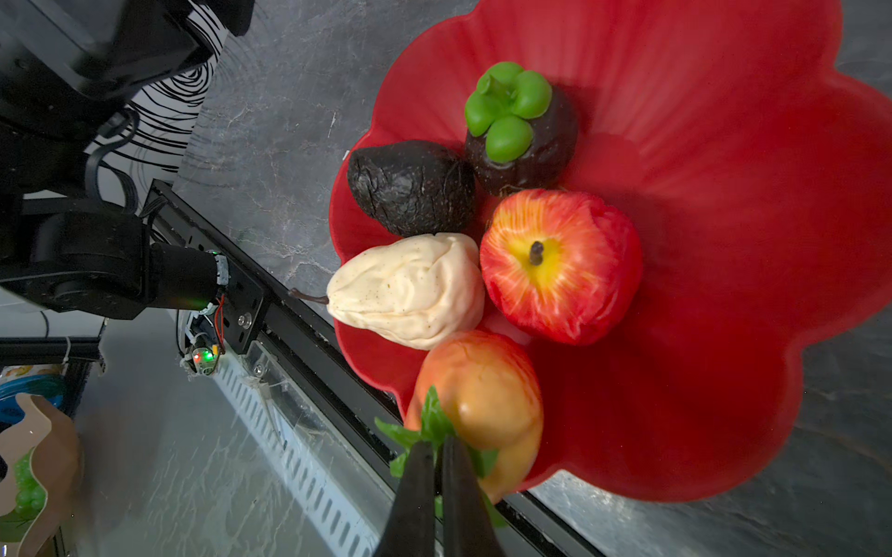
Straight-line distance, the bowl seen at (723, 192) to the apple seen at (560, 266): 9.0 centimetres.
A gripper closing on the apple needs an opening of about 6.5 centimetres.
